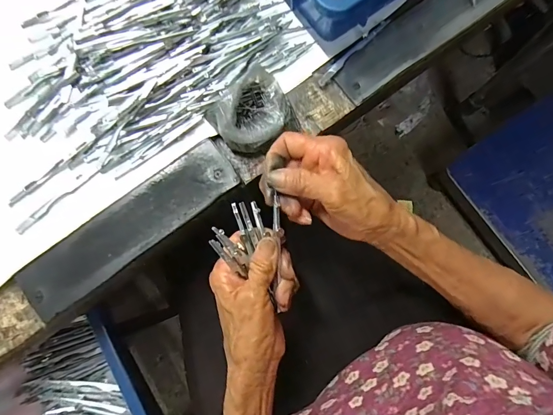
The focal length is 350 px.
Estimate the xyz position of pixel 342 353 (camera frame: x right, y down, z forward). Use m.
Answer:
(0.083, 0.183, 0.436)

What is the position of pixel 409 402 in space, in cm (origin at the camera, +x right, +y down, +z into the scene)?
(9.6, 14.0, 25.2)

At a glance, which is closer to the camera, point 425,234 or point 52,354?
point 425,234

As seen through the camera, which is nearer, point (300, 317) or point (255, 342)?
point (255, 342)

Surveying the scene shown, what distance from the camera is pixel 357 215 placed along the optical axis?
0.842 feet

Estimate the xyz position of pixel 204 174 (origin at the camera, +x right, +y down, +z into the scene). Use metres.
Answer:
(-0.069, -0.031, 0.333)

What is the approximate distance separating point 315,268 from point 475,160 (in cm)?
82.1

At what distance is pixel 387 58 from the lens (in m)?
0.377

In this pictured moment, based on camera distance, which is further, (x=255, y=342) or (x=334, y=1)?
(x=334, y=1)

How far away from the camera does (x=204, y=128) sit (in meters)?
0.353

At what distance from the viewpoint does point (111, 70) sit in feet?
1.132

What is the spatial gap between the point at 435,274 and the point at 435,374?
0.078 meters

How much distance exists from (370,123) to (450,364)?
3.010ft

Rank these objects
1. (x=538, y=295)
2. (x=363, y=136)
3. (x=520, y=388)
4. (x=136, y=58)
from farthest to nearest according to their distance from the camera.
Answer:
(x=363, y=136), (x=136, y=58), (x=538, y=295), (x=520, y=388)

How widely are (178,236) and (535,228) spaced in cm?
92.8

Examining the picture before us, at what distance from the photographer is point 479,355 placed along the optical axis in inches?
10.39

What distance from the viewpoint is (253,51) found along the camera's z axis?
363mm

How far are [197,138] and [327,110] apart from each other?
136mm

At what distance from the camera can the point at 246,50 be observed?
362 millimetres

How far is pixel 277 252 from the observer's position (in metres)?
0.286

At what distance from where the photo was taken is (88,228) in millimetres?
321

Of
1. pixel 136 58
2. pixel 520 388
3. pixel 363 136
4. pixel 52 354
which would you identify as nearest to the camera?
pixel 520 388
